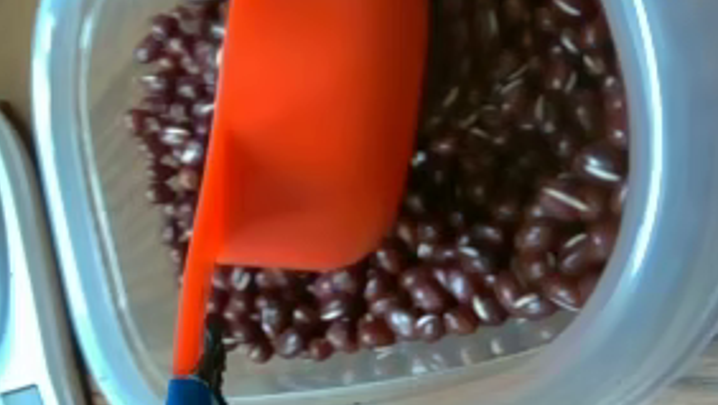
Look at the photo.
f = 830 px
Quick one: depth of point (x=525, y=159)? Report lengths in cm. 15.1 centimeters
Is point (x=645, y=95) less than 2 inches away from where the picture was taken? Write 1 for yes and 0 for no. 0
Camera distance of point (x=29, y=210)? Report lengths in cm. 37.5 centimeters
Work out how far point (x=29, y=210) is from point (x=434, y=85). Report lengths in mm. 274 millimeters
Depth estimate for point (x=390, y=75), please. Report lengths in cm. 13.2 centimeters
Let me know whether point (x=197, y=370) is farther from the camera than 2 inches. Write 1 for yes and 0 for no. 1
